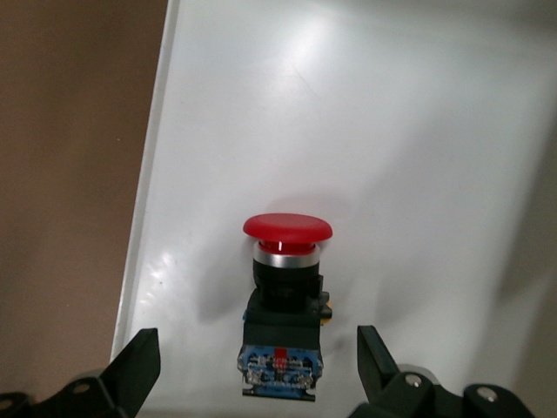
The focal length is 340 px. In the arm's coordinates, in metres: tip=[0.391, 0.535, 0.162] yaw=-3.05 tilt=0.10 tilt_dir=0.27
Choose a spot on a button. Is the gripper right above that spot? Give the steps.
Button: at (285, 287)
Going straight down, the gripper lands at: (263, 317)
Gap right in the picture ≈ 0.012 m
Gap up in the picture ≈ 0.013 m
Picture right, in the arm's axes = (cos(yaw), sin(yaw)) = (cos(-3.05), sin(-3.05)) = (-0.996, -0.091)
Picture up, in the arm's axes = (-sin(yaw), cos(yaw)) = (0.091, -0.996)
Move = gap right × picture right + gap up × picture up = 0.012 × (-0.996, -0.091) + 0.013 × (0.091, -0.996) = (-0.011, -0.014) m
Target = tip + move = (0.391, 0.535) + (-0.011, -0.014) = (0.380, 0.521) m
Length of the move = √((-0.011)² + (-0.014)²) = 0.018 m
Lined up (within 0.02 m)? 0.018 < 0.02, so yes
